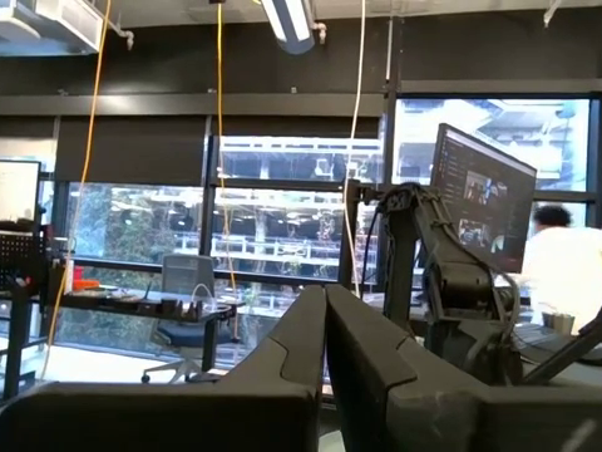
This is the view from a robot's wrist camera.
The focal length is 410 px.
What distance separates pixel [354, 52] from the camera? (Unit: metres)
3.05
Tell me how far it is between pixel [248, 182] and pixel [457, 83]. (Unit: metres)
1.66
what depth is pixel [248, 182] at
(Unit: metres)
3.18
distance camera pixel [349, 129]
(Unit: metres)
3.07
